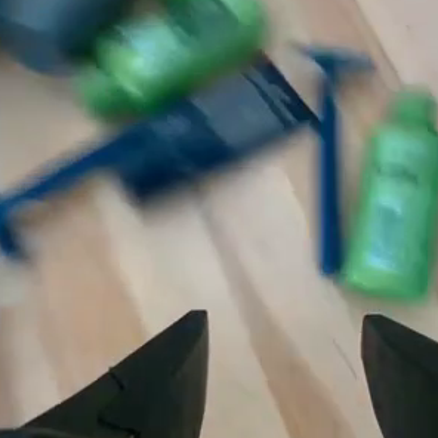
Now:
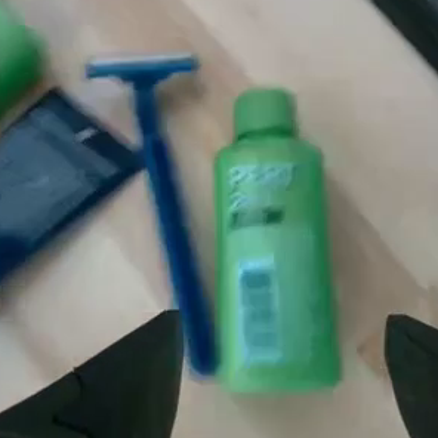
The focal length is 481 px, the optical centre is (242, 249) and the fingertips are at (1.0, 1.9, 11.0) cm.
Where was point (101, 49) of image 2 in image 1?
[303, 37]
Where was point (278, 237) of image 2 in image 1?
[410, 192]
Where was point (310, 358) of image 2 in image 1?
[408, 275]
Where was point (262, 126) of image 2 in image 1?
[413, 116]
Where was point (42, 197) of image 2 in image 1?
[250, 128]
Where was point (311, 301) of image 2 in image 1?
[421, 239]
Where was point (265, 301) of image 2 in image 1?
[388, 229]
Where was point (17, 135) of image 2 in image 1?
[241, 81]
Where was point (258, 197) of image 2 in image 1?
[401, 162]
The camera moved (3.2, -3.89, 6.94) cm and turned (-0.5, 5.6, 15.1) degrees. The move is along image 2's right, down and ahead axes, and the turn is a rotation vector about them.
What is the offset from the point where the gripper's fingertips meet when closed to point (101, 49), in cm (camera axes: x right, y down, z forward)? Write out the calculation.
Match in image 1: (303, 37)
Lens distortion: small
Without the rotation = (303, 37) rotated by (0.5, -5.6, -15.1) degrees = (199, 30)
Parallax in x = 199 − 101 = 98 px
Pixels from centre = 199 − 242 = -43 px
Depth = (focal length × move right − pixels from centre × move ahead) / parallax = (481 × 3.2 − (-43) × 6.94) / 98 = (1539.2 − (-298.42)) / 98 = 1837.62 / 98 = 18.8 cm
Right of the camera = (x − centre x) × depth / focal length = (101 − 242) × 18.8 / 481 = -5.5 cm
Down from the camera = (y − centre y) × depth / focal length = (49 − 249) × 18.8 / 481 = -7.8 cm
From the fingertips = (right, down, depth) − fingertips = (-5.5, -7.8, 18.8) − (1.0, 1.9, 11.0) = (-6.5, -9.7, 7.8) cm
Between the fingers? no
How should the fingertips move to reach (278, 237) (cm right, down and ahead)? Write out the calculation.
Match in image 1: (410, 192)
Lens distortion: small
Without the rotation = (410, 192) rotated by (0.5, -5.6, -15.1) degrees = (339, 155)
Parallax in y = 155 − 237 = -82 px
Pixels from centre = 155 − 249 = -94 px
Depth = (focal length × move down − pixels from centre × move ahead) / parallax = (481 × (-3.89) − (-94) × 6.94) / (-82) = (-1871.09 − (-652.36)) / (-82) = -1218.73 / (-82) = 14.9 cm
Right of the camera = (x − centre x) × depth / focal length = (278 − 242) × 14.9 / 481 = 1.1 cm
Down from the camera = (y − centre y) × depth / focal length = (237 − 249) × 14.9 / 481 = -0.4 cm
From the fingertips = (right, down, depth) − fingertips = (1.1, -0.4, 14.9) − (1.0, 1.9, 11.0) = (0.1, -2.3, 3.9) cm
Between the fingers? no
